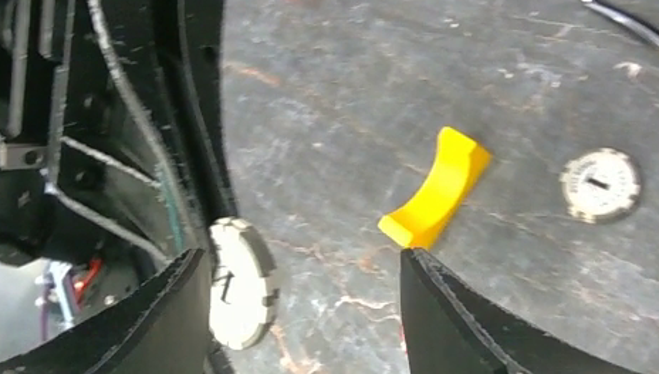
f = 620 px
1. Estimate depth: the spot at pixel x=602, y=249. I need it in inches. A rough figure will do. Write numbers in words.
Thirteen inches
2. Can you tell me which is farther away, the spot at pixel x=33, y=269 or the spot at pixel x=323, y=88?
The spot at pixel x=33, y=269
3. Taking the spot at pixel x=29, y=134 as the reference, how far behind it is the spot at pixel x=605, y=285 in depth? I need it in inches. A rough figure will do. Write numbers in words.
Four inches
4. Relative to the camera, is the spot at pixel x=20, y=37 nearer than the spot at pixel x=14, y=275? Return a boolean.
True
